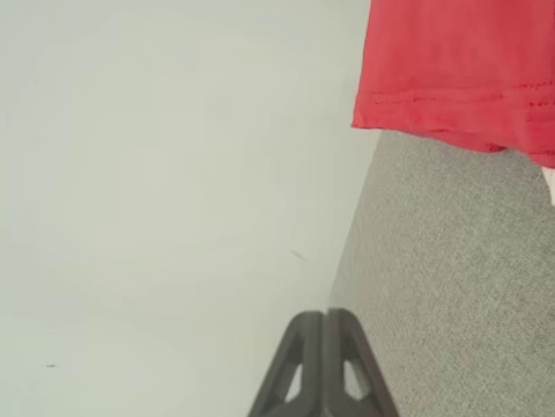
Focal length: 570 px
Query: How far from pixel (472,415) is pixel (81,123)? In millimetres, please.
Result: 481 mm
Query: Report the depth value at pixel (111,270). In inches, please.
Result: 24.4 in
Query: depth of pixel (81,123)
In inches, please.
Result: 22.9 in
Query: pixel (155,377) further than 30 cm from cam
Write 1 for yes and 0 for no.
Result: 1
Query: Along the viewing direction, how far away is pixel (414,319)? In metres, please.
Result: 0.277 m
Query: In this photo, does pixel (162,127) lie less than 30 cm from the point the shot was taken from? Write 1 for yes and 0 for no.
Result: 0
